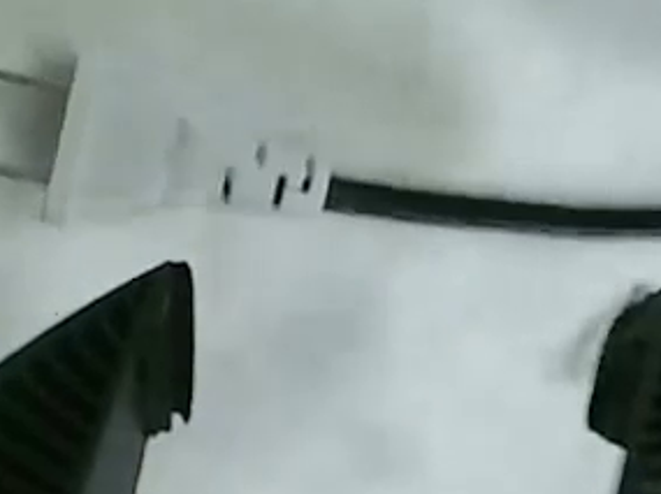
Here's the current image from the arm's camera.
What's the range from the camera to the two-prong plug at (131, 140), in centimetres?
Approx. 15.0 centimetres.
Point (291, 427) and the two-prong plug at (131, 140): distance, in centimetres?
Approx. 5.0 centimetres.
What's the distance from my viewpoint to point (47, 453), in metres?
Approx. 0.098 metres.
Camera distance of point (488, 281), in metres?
Approx. 0.159 metres.
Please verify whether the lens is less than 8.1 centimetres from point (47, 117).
No.
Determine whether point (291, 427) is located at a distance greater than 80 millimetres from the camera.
Yes.
